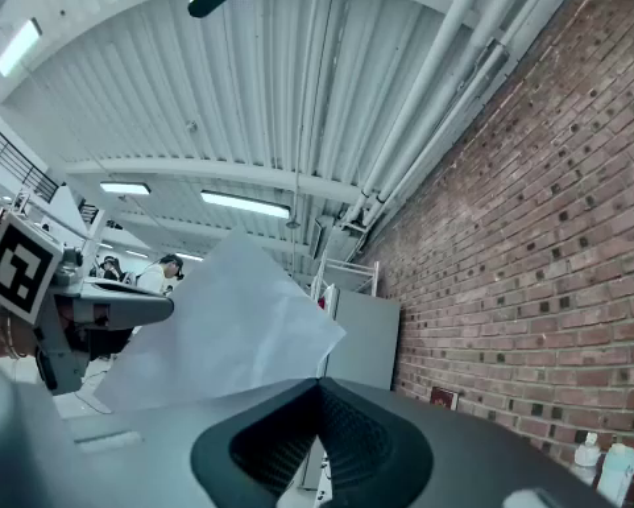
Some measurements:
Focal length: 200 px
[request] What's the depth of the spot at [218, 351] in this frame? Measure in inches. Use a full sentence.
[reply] From the viewpoint of this photo, the spot at [218, 351] is 7.5 in away.
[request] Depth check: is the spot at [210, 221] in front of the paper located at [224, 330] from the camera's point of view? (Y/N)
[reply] N.
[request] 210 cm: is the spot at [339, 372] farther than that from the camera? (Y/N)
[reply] N.
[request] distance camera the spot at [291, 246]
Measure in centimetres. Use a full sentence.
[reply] The camera sees the spot at [291, 246] at a depth of 402.0 cm.
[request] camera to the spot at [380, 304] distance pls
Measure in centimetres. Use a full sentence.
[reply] The spot at [380, 304] has a depth from the camera of 135.2 cm.
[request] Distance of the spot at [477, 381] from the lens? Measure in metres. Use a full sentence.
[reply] The spot at [477, 381] has a depth from the camera of 0.594 m.
